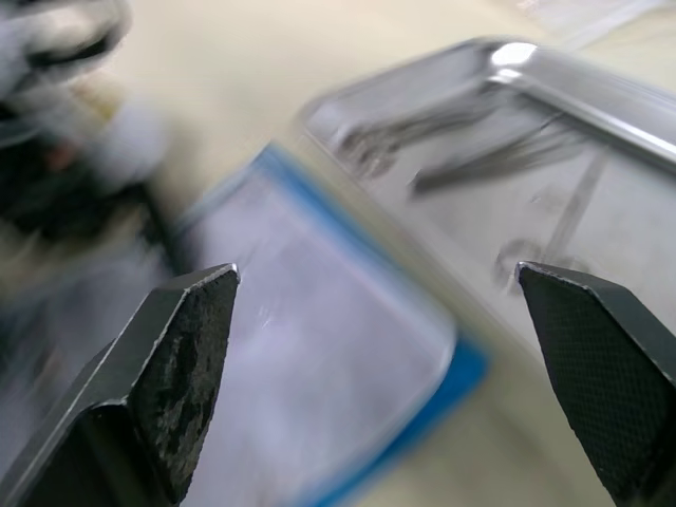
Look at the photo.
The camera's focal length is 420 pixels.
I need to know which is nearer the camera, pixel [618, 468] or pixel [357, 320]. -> pixel [618, 468]
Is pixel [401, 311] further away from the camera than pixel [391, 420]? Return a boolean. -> true
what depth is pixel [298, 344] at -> 19 cm
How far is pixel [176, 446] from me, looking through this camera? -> 6 cm
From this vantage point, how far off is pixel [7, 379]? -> 19 cm
